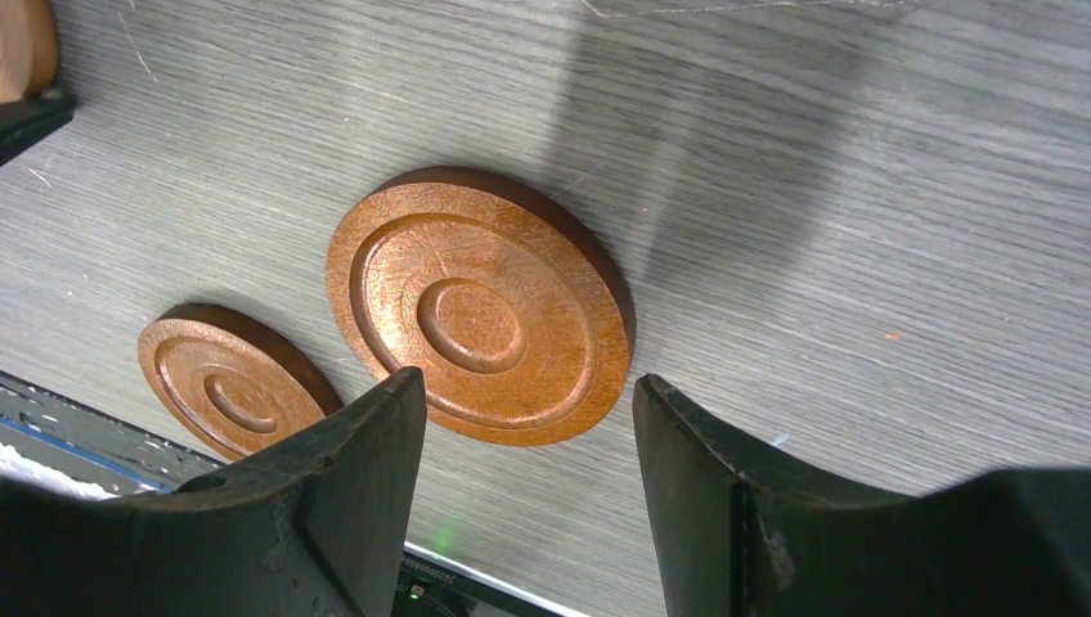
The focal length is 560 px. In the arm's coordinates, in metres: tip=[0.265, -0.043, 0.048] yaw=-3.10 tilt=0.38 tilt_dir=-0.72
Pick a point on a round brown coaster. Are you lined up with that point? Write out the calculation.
Round brown coaster: pixel (479, 292)
Going straight down, the gripper lands at: (557, 315)
Error right in the picture ≈ -0.027 m
Error up in the picture ≈ 0.001 m
Picture right, in the arm's axes = (cos(yaw), sin(yaw)) = (cos(-3.10), sin(-3.10)) = (-0.999, -0.042)
Picture up, in the arm's axes = (-sin(yaw), cos(yaw)) = (0.042, -0.999)
Move = error right * picture right + error up * picture up = -0.027 * (-0.999, -0.042) + 0.001 * (0.042, -0.999) = (0.027, 0.000) m
New position = tip + move = (0.265, -0.043) + (0.027, 0.000) = (0.292, -0.043) m
Distance to move = sqrt(0.027^2 + 0.000^2) = 0.027 m
Lined up (within 0.02 m)? 0.027 >= 0.02, so no
